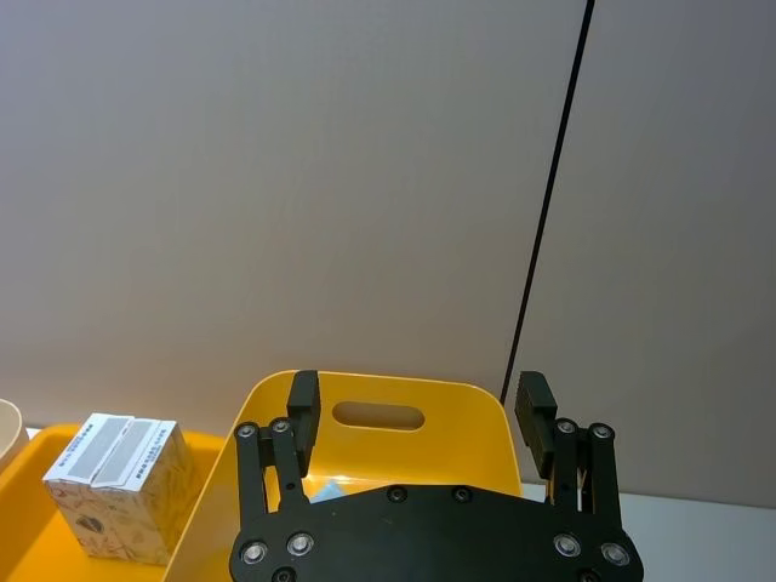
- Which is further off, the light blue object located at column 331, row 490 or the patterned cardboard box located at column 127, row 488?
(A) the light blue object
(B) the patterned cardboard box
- A
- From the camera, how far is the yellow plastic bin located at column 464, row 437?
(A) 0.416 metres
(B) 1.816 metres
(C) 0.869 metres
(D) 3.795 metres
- A
